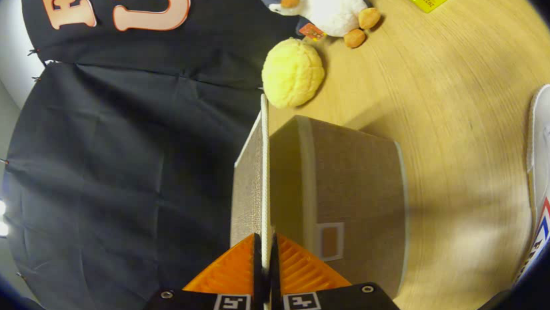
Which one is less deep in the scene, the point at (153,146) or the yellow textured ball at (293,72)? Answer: The yellow textured ball at (293,72).
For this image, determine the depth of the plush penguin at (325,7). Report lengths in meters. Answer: Approx. 0.313 meters.
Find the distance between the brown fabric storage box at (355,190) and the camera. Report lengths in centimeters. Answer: Approx. 20.8 centimeters.
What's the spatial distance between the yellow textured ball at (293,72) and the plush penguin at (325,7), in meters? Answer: Approx. 0.175 meters.
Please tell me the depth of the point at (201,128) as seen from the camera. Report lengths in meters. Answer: Approx. 0.979 meters.
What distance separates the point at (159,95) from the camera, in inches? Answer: Approx. 35.2 inches.
